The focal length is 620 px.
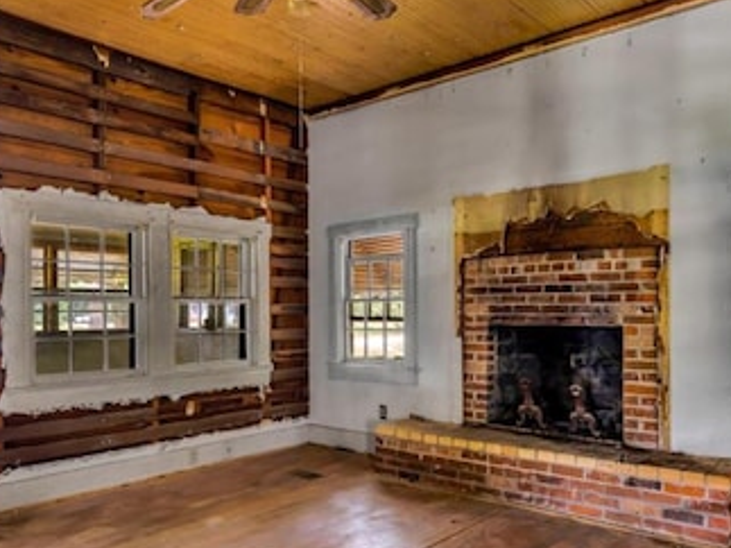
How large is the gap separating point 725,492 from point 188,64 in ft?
16.3

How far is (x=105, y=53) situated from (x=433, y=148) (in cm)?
261

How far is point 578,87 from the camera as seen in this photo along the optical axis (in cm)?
445

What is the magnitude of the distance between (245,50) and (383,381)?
2918 mm

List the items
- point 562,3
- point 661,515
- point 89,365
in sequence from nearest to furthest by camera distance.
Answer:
point 661,515 → point 562,3 → point 89,365

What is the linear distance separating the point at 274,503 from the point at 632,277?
288 cm

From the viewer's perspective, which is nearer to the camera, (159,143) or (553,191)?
(553,191)

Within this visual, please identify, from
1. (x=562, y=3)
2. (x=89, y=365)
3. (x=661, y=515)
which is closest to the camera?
(x=661, y=515)

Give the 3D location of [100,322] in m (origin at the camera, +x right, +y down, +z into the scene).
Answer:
(-2.07, 0.41, 5.21)

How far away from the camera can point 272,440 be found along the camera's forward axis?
5.86 m

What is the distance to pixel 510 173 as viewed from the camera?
190 inches

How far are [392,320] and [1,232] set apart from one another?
3012 mm

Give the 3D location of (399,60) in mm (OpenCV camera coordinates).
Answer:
(309, -1701, 5155)

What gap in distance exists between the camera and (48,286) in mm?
4973

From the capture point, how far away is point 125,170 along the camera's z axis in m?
5.18

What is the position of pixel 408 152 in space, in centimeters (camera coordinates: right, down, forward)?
(41, -105, 557)

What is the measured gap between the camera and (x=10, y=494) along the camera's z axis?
174 inches

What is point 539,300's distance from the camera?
14.7ft

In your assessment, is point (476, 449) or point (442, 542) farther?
point (476, 449)

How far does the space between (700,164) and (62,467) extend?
486 cm

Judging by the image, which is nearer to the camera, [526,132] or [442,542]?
[442,542]

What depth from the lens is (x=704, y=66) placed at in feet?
12.5

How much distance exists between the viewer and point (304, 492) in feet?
14.7
